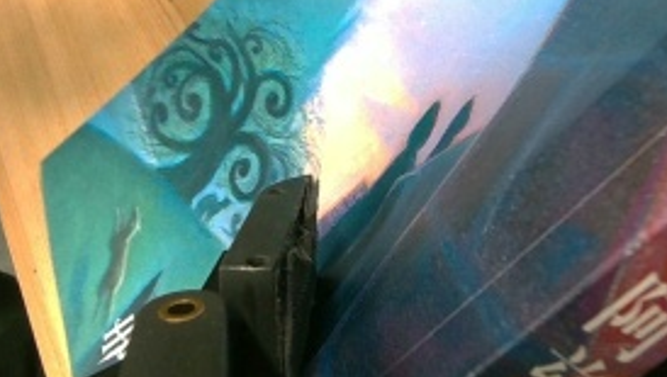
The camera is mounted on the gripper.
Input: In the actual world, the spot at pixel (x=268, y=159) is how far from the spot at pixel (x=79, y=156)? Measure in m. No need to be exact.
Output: 0.10
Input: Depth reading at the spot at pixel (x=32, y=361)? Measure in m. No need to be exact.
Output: 0.28
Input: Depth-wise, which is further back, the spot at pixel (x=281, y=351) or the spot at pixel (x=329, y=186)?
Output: spot at pixel (x=329, y=186)
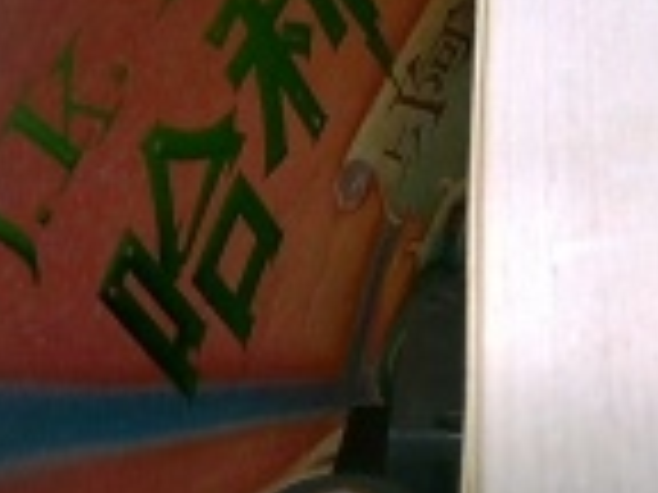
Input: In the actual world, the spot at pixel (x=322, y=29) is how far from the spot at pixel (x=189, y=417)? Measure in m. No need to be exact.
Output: 0.04
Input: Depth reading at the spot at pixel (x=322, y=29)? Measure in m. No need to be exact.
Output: 0.11
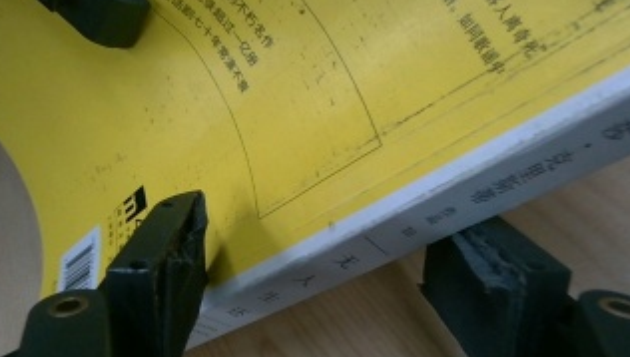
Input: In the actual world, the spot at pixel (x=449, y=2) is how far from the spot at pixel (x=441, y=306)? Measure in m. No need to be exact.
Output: 0.06
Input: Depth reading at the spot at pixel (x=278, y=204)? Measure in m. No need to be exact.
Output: 0.11
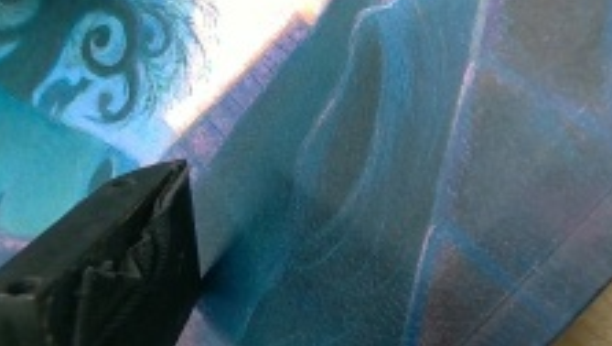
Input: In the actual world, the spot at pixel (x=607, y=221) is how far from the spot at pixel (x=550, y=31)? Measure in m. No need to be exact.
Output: 0.03
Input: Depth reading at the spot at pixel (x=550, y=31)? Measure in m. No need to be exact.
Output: 0.08
